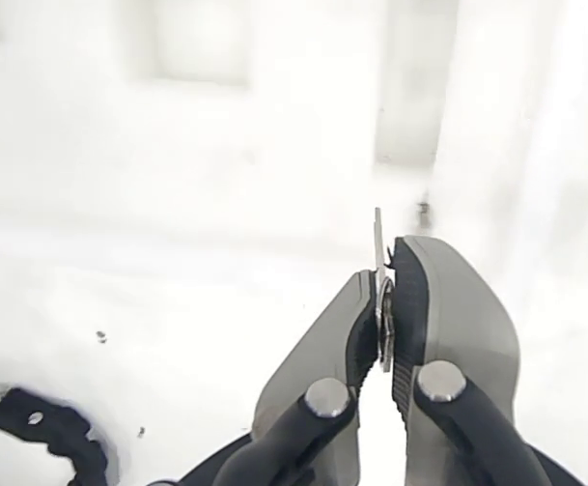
**When you look at this photo, can you tell me which of the two, the spot at pixel (92, 390) or the spot at pixel (257, 198), is positioned farther away from the camera that took it?**
The spot at pixel (92, 390).

**When you look at this photo, can you tell me which of the two, the spot at pixel (3, 175) or the spot at pixel (547, 201), is positioned farther away from the camera that took it?**
The spot at pixel (3, 175).

**When you look at this photo, can you tell me which of the two, the spot at pixel (254, 284) or the spot at pixel (266, 2), is positioned farther away from the camera that took it?**
The spot at pixel (254, 284).

**Tell me the distance between the camera and the spot at pixel (210, 71). No need to be exact.**
19 centimetres.

**dist the spot at pixel (254, 284) to the spot at pixel (92, 390)? No need to be exact.**
16 centimetres.

**What's the 3D distance the spot at pixel (257, 198) to the spot at pixel (266, 2)? No need to be exact.**
7 centimetres.

**Say how far the spot at pixel (547, 201) is from the spot at pixel (210, 71). No need to be exact.**
14 centimetres.

